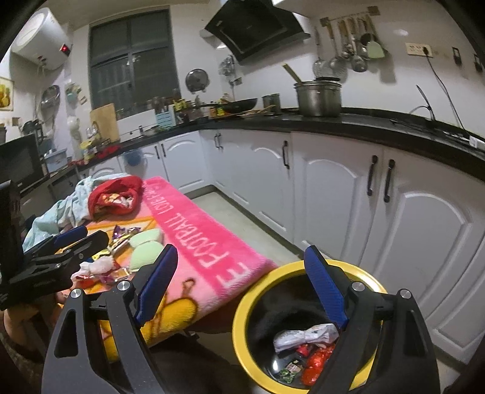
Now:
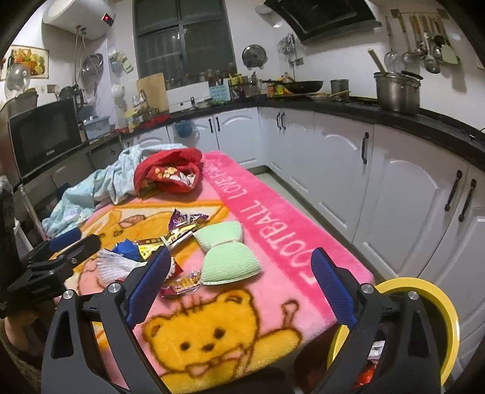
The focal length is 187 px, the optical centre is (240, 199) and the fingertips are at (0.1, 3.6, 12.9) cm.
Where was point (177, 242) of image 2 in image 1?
[117, 248]
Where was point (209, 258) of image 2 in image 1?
[135, 254]
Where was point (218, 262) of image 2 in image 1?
[141, 257]
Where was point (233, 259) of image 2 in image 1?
[149, 252]
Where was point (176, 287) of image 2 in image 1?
[115, 276]
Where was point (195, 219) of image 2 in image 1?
[131, 231]
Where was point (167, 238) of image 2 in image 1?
[111, 246]
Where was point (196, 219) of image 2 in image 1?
[132, 231]
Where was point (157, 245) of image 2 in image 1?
[104, 251]
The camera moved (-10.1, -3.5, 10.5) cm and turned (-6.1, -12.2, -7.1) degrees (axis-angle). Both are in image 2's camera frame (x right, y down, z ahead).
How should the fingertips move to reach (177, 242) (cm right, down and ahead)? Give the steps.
Same point in image 1: (117, 248)
Lens distortion: too large to triangulate
Depth by eye ≈ 30.8 cm
Right of the camera ≈ -11.2 cm
Down from the camera ≈ 7.7 cm
Offset = (right, down, depth) - fingertips = (-11.2, 7.7, 30.8) - (0.1, 3.6, 12.9) = (-11.3, 4.1, 17.9) cm
Is that point where the fingertips would close? no
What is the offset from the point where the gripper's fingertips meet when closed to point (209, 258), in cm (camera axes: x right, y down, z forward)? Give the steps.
Same point in image 1: (135, 254)
Lens distortion: too large to triangulate
Depth by eye ≈ 25.0 cm
Right of the camera ≈ -4.4 cm
Down from the camera ≈ 8.4 cm
Offset = (right, down, depth) - fingertips = (-4.4, 8.4, 25.0) - (0.1, 3.6, 12.9) = (-4.5, 4.8, 12.1) cm
Is that point where the fingertips would close? no
